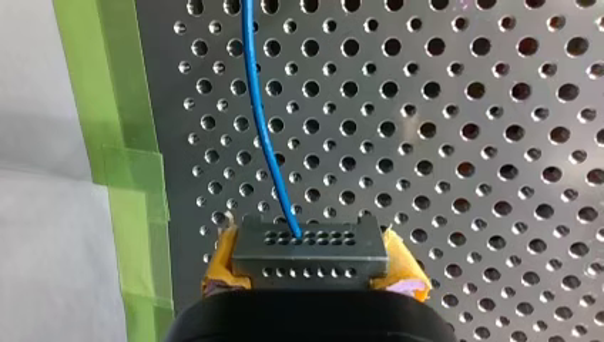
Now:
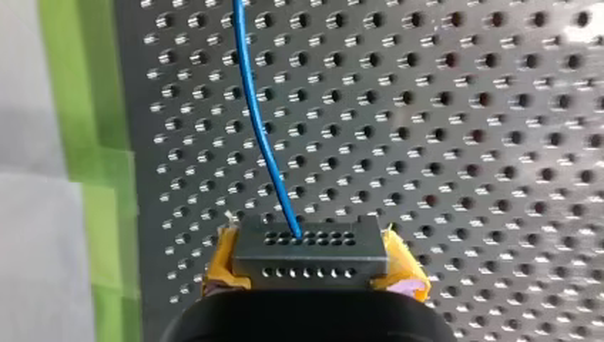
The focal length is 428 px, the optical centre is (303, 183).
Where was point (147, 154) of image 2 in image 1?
[178, 156]
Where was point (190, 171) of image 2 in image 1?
[226, 174]
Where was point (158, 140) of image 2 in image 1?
[192, 140]
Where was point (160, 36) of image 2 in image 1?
[187, 25]
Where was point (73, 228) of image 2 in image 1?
[100, 234]
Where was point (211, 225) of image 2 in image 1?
hidden
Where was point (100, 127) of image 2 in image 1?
[126, 127]
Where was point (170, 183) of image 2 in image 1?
[203, 186]
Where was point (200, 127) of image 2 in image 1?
[237, 125]
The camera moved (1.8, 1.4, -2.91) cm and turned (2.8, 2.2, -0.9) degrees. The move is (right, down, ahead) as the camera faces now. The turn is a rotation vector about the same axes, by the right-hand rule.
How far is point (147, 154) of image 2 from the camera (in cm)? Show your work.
Match in image 1: (178, 156)
Lens distortion: small
Without the rotation = (178, 156) rotated by (-2.8, -2.2, 0.9) degrees = (161, 175)
Disparity in y = 175 − 154 = 21 px
Pixels from centre = 175 − 183 = -8 px
Depth = (focal length × move down − pixels from centre × move ahead) / disparity = (428 × 1.4 − (-8) × (-2.91)) / 21 = (599.2 − 23.28) / 21 = 575.92 / 21 = 27.4 cm
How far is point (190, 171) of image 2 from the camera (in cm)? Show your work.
Match in image 1: (226, 174)
Lens distortion: small
Without the rotation = (226, 174) rotated by (-2.8, -2.2, 0.9) degrees = (209, 194)
Disparity in y = 194 − 171 = 23 px
Pixels from centre = 194 − 183 = 11 px
Depth = (focal length × move down − pixels from centre × move ahead) / disparity = (428 × 1.4 − 11 × (-2.91)) / 23 = (599.2 − (-32.01)) / 23 = 631.21 / 23 = 27.4 cm
